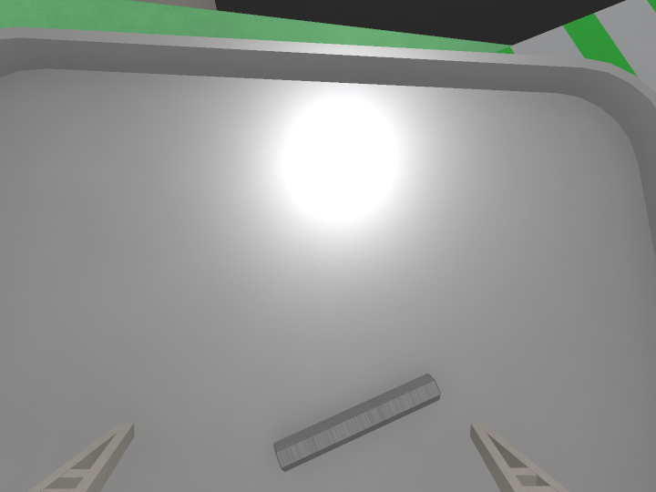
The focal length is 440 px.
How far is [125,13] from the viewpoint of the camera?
18.2cm

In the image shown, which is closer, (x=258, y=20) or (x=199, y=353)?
(x=199, y=353)

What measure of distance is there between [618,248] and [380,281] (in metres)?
0.095

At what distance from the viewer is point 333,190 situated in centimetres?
16.7

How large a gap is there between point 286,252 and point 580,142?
5.09 inches

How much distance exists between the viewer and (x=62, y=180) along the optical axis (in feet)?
0.522

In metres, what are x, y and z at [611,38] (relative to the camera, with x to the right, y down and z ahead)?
(0.128, -0.094, 0.199)

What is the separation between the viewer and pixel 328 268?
16.0 cm

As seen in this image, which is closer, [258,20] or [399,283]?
[399,283]

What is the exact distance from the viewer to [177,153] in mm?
165

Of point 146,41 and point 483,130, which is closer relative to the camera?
point 146,41

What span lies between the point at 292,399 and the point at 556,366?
95mm

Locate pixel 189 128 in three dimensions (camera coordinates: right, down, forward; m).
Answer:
(-0.053, -0.045, 0.168)

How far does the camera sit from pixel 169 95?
171 mm

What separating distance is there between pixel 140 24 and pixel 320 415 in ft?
0.556

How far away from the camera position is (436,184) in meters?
0.171

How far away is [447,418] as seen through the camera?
0.151 meters

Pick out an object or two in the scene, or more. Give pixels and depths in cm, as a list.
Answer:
- tray (322,261): 16.0 cm
